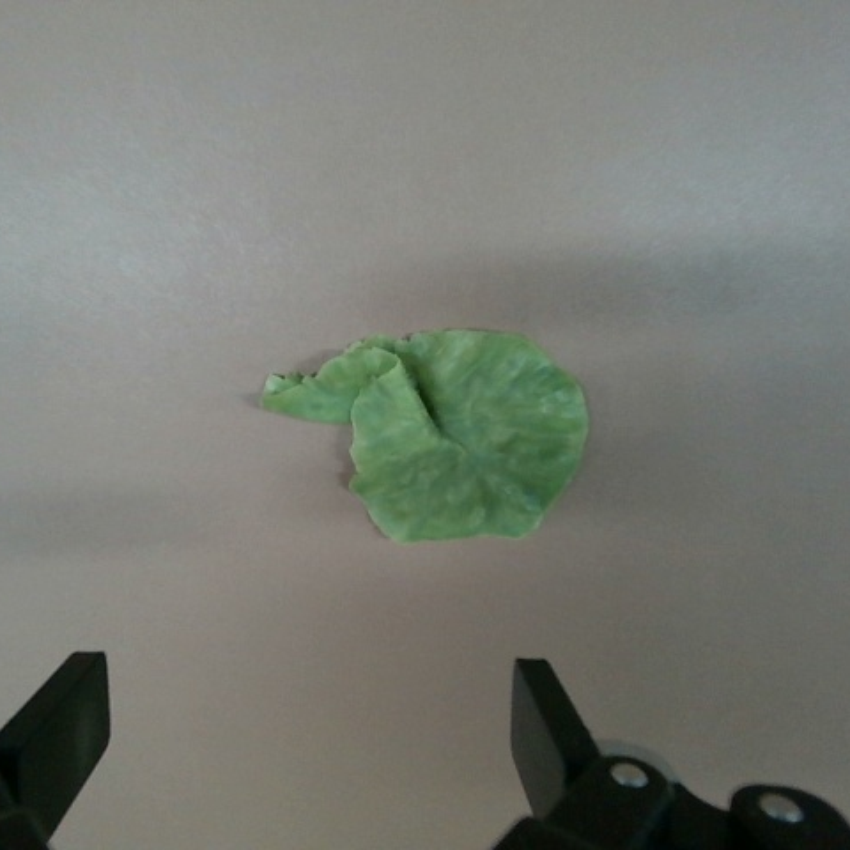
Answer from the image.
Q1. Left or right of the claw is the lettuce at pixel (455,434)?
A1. right

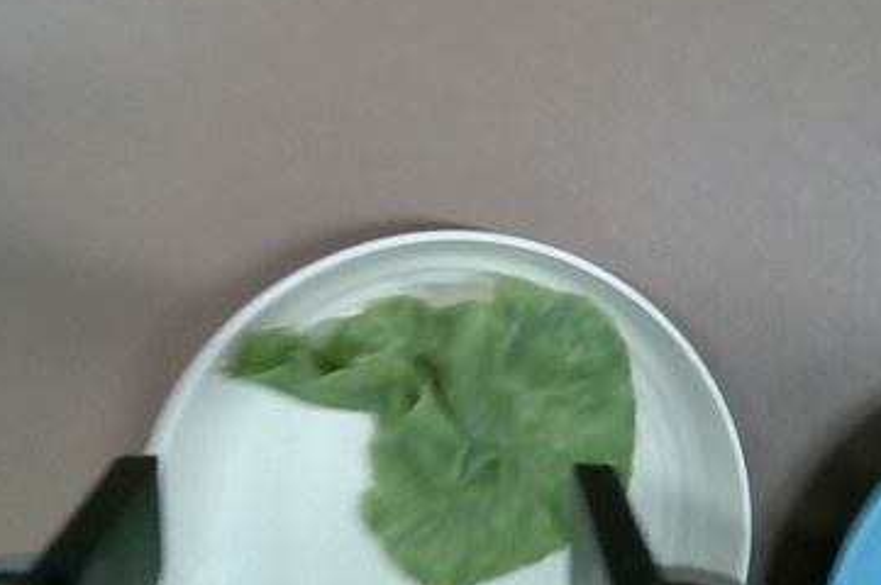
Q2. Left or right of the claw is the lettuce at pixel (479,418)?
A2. right

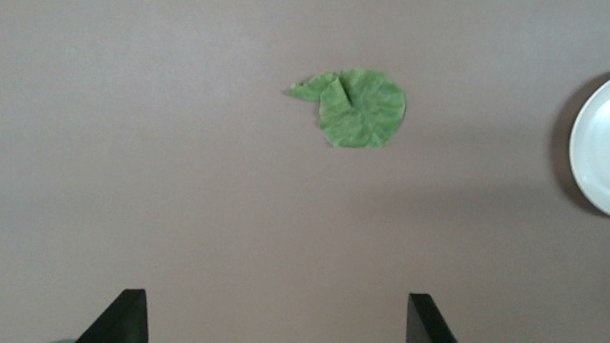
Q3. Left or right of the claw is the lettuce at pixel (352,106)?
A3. right

